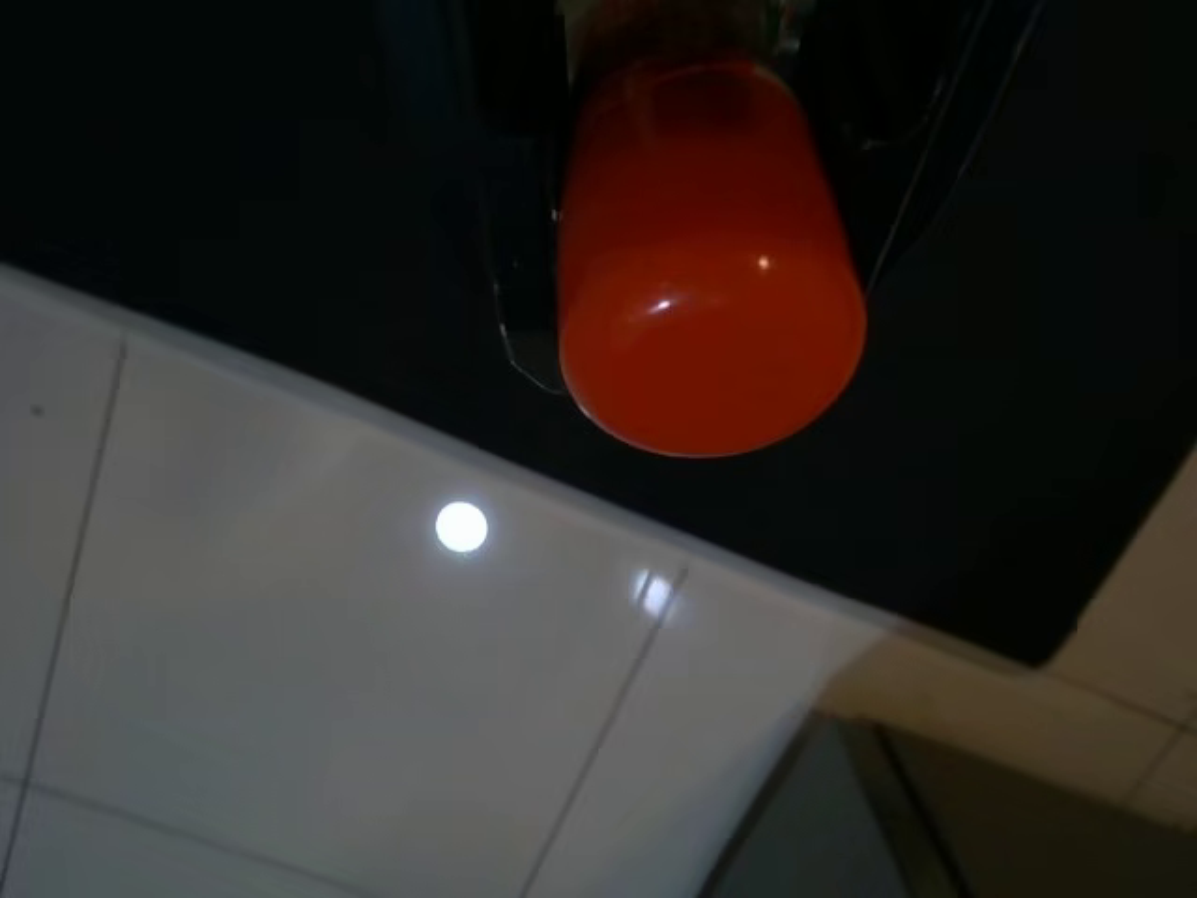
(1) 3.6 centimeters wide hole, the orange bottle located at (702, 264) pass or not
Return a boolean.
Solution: true
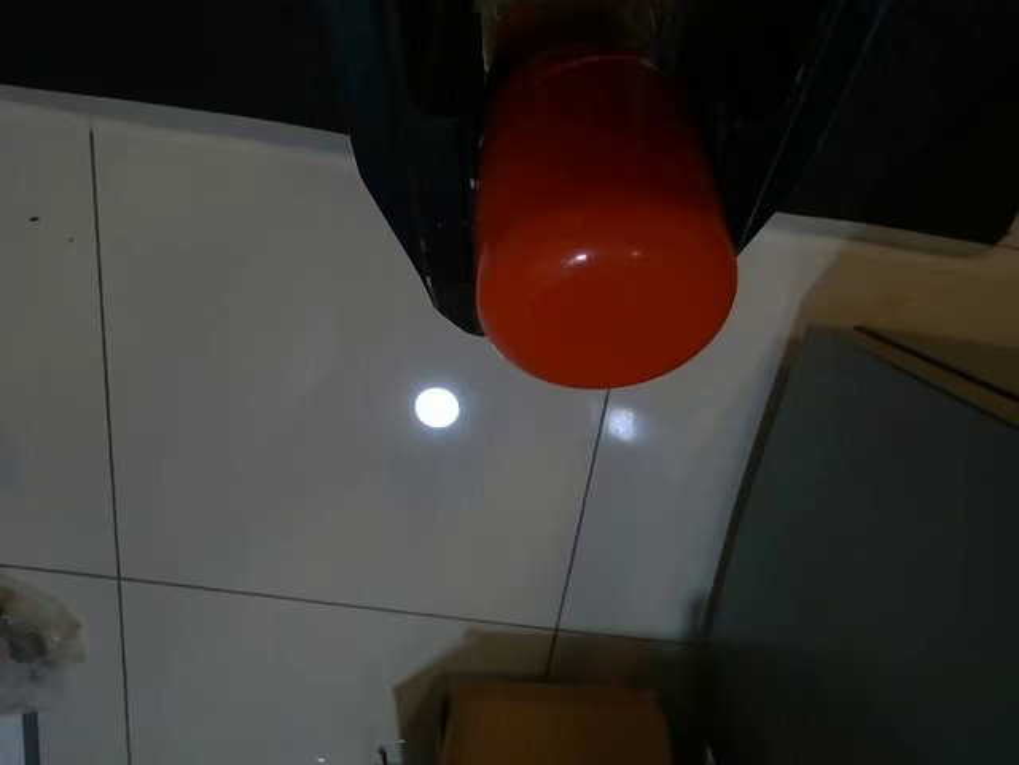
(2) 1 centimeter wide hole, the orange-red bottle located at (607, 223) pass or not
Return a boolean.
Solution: false
